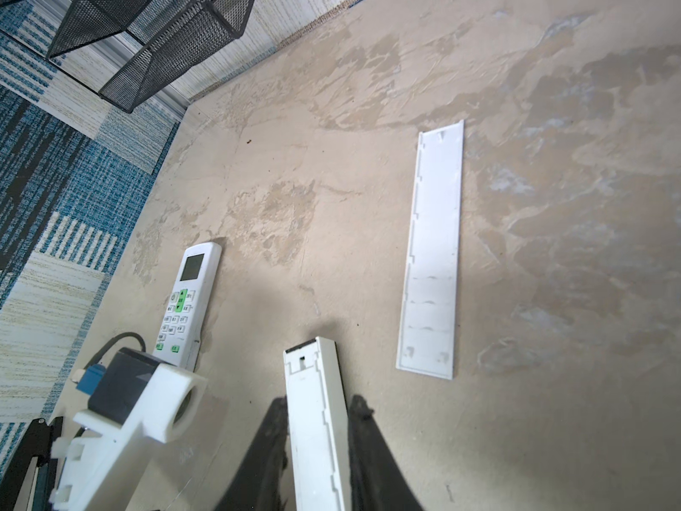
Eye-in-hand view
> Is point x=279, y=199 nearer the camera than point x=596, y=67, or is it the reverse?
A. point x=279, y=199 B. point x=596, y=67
B
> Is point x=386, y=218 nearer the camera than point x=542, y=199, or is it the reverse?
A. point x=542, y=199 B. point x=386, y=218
A
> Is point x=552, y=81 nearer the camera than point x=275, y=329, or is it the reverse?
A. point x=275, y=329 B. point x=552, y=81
B
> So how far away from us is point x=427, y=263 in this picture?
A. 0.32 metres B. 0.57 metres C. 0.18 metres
C
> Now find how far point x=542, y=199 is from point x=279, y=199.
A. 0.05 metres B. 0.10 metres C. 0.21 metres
C
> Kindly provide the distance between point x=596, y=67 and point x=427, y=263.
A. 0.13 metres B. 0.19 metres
A
